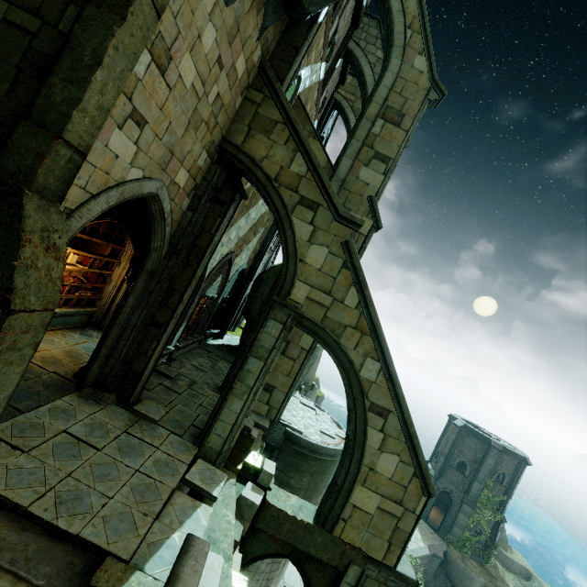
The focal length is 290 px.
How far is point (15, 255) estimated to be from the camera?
3852mm

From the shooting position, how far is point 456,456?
2817 cm

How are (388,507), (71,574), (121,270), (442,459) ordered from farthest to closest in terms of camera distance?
(442,459)
(121,270)
(388,507)
(71,574)

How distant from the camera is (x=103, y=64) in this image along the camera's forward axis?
4.07 m

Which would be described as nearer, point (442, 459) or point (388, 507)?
point (388, 507)

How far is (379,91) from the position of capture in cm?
1238

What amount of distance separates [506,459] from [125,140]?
3539cm

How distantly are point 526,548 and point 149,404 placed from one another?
294 feet

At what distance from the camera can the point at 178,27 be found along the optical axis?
16.1ft

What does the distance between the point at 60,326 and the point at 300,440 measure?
400 inches

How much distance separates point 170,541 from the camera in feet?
16.9

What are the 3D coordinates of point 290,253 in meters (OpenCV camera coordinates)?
(-0.09, -1.09, 8.02)

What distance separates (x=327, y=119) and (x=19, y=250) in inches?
871

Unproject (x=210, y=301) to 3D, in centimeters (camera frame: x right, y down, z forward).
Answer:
(-426, 40, 1506)

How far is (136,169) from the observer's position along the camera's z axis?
18.2ft

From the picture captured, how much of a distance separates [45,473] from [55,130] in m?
5.64

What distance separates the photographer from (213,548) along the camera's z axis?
579 centimetres

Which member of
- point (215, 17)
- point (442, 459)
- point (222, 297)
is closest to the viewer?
point (215, 17)

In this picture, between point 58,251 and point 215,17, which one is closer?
point 58,251

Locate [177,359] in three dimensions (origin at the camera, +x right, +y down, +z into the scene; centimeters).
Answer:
(-503, 288, 1273)

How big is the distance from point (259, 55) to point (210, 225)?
4.68m

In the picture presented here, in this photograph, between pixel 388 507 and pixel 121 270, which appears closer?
pixel 388 507

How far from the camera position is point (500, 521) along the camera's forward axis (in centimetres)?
2598
